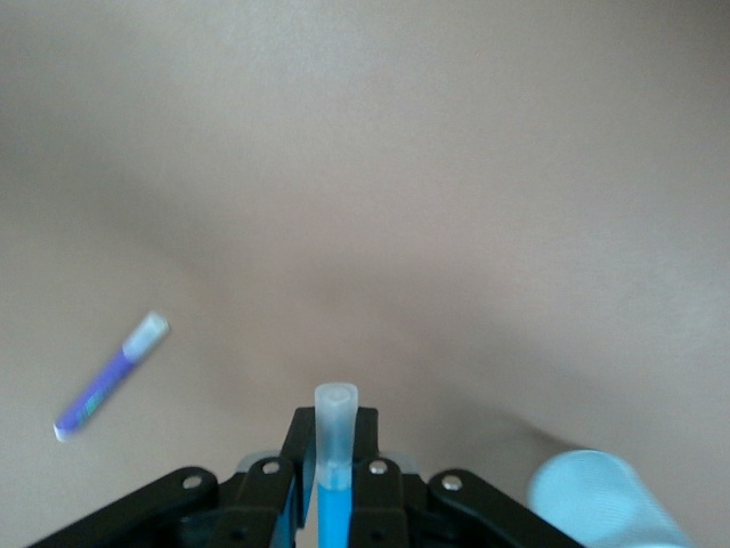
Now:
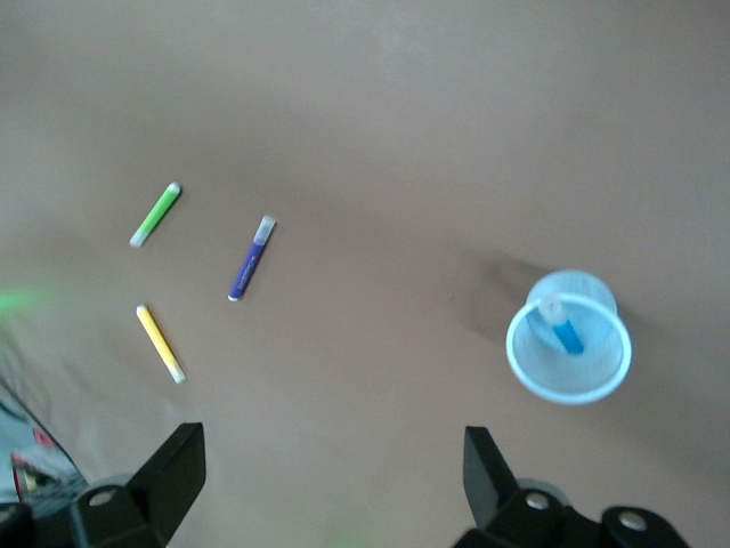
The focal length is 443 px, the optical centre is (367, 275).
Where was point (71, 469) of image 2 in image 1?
out of view
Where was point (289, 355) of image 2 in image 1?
hidden
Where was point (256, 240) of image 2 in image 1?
[128, 352]
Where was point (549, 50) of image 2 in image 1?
[631, 191]
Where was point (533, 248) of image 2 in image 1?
[556, 421]
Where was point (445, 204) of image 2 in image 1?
[454, 351]
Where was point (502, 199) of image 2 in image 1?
[532, 357]
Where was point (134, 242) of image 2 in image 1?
out of view
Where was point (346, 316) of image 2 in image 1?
hidden
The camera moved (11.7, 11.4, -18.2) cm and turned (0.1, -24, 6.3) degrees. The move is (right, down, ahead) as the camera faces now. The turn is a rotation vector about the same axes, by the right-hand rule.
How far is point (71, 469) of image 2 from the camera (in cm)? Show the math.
In image 1: out of view, so can't triangulate
Depth by eye ~ 92.3 cm
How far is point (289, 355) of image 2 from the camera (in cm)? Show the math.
In image 1: hidden, so can't triangulate
Depth by eye ~ 59.1 cm
